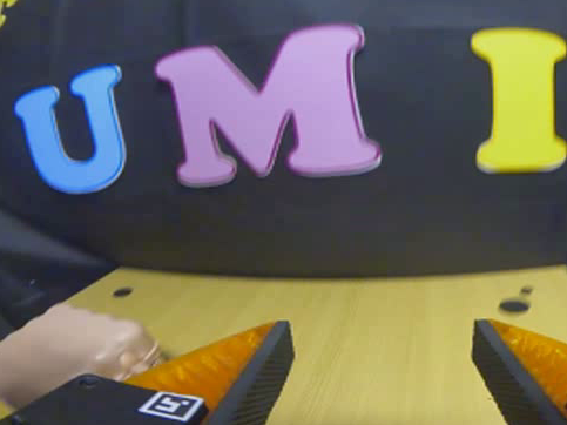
Operator: Estimate how far from the lens the spot at pixel [142, 183] is. [inches] Leave out the unit.
Robot: 28.2
Operator: Find the real distance, not the image one, between the spot at pixel [532, 122] and the spot at pixel [544, 18]. [inches] Leave out the unit.
Robot: 8.6
Operator: From where this photo was taken, how far away is the spot at pixel [554, 109]? [inches] Leave out the unit.
Robot: 17.1
Operator: Range to the spot at pixel [532, 122]? [inches] Leave out the unit.
Robot: 18.1
Operator: the spot at pixel [544, 18] or the spot at pixel [472, 298] nearer to camera
Robot: spot at pixel [544, 18]
Operator: Judging from the image, how far is the spot at pixel [472, 298] from the spot at pixel [344, 152]? [inches] Leave out the unit.
Robot: 15.1
Operator: How far is the spot at pixel [344, 152] from me, looking through this camera? [inches] Leave out the unit.
Robot: 22.7
Operator: distance camera the spot at pixel [443, 235]
[inches] Leave out the unit.
Robot: 23.8
